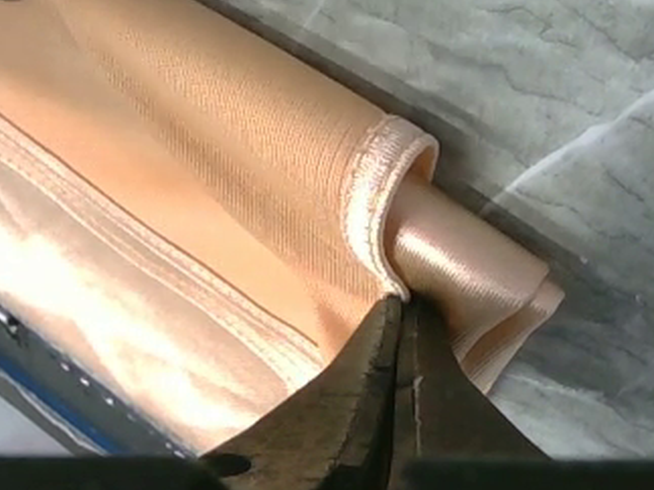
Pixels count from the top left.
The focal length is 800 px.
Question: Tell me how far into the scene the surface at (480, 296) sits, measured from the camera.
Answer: 11.9 centimeters

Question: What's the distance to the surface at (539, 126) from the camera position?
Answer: 10.6 centimeters

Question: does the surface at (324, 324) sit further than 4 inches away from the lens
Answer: Yes

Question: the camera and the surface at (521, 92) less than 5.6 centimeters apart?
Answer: No

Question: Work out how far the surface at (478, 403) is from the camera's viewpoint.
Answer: 9.4 centimeters

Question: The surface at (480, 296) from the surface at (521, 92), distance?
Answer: 3.2 centimeters

